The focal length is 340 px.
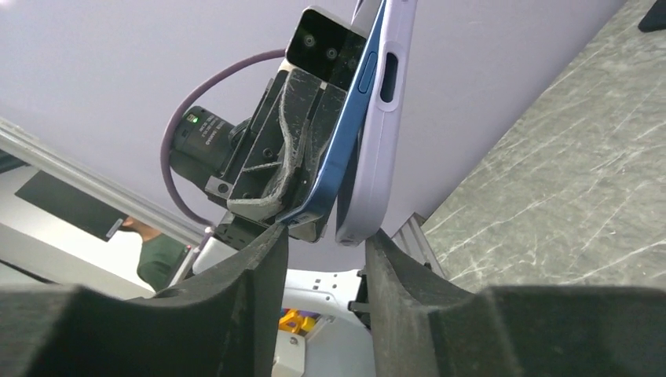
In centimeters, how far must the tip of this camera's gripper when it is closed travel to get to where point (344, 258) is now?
64.0

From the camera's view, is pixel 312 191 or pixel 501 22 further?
pixel 501 22

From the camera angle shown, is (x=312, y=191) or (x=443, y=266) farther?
(x=443, y=266)

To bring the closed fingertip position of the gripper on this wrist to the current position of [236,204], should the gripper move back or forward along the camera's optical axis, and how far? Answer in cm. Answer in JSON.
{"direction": "forward", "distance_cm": 3.3}

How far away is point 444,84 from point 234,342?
2.100ft

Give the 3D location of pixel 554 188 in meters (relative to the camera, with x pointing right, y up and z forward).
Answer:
(0.297, -0.003, 0.467)

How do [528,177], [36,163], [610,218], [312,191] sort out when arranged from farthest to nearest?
[36,163], [528,177], [610,218], [312,191]

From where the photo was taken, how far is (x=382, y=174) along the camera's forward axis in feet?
0.369

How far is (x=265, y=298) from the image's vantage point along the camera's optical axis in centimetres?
10.1

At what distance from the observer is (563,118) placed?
0.526 meters

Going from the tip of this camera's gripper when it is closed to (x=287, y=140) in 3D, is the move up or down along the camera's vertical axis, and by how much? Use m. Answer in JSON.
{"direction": "up", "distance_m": 0.041}

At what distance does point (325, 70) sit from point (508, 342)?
0.793 feet

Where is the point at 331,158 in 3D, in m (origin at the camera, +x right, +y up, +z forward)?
(-0.003, 0.009, 0.112)

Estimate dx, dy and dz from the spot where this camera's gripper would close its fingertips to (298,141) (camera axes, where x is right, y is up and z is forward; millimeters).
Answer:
(-14, 40, 15)

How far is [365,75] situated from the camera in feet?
0.384

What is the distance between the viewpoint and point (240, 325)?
3.07 inches

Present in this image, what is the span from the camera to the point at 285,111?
193 millimetres

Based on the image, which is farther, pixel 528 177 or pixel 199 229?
pixel 199 229

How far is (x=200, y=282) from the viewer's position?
0.082m

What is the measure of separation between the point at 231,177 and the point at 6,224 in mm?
3331

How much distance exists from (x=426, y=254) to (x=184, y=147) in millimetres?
485

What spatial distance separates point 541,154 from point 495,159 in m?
0.095

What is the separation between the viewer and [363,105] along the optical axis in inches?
4.55

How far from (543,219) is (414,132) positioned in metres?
0.289

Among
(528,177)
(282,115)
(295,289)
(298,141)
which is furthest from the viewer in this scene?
(528,177)

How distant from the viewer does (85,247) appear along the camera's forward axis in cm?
269.0

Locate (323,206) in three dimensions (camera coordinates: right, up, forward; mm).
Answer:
(-5, -6, 114)
